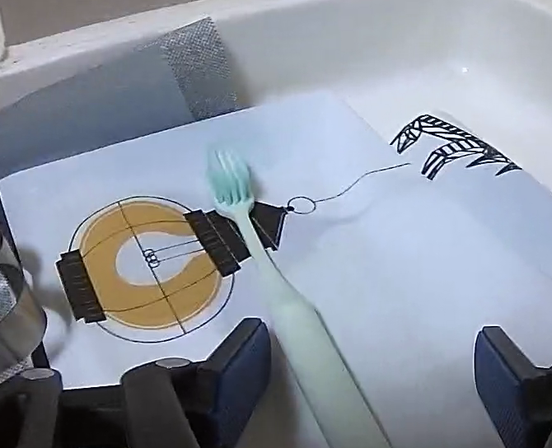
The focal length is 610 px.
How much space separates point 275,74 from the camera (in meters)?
0.26

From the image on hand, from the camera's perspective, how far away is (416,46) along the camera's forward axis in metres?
0.28

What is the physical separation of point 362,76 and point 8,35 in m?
0.16

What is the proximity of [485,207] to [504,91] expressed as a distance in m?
0.09

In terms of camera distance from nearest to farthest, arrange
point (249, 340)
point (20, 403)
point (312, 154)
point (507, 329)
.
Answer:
1. point (20, 403)
2. point (249, 340)
3. point (507, 329)
4. point (312, 154)

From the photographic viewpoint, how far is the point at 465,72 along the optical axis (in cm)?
28.6

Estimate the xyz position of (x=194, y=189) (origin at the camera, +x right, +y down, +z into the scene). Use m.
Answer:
(-0.030, -0.012, 0.229)

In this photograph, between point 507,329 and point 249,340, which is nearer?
point 249,340

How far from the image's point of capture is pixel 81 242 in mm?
209

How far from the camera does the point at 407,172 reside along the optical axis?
0.23 meters

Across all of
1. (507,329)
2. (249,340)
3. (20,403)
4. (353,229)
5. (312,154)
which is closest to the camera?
(20,403)

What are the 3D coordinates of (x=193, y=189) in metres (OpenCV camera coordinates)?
(-0.031, -0.013, 0.229)

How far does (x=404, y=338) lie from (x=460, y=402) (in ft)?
0.09

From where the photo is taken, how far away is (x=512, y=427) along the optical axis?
3.94 inches

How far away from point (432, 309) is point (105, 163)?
135mm

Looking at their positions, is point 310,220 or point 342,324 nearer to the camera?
point 342,324

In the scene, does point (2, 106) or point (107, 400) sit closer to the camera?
point (107, 400)

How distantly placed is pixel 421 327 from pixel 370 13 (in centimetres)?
15.7

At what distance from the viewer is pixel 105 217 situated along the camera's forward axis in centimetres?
21.7

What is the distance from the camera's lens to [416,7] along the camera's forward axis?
0.895 ft

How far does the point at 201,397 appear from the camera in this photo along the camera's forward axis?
10.2cm

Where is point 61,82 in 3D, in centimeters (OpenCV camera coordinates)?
(-8.4, -5.3, 22.5)

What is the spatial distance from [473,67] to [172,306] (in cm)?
18.9
